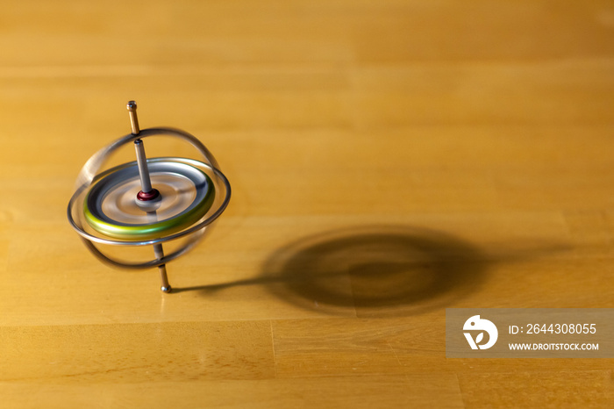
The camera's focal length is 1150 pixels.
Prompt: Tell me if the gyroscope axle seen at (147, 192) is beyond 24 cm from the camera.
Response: yes

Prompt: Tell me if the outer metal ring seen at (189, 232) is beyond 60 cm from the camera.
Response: no

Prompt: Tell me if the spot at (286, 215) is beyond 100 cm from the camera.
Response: no

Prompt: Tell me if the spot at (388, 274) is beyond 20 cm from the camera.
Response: yes

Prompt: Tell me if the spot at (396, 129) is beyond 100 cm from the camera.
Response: no

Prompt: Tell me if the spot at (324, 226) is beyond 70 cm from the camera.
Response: no

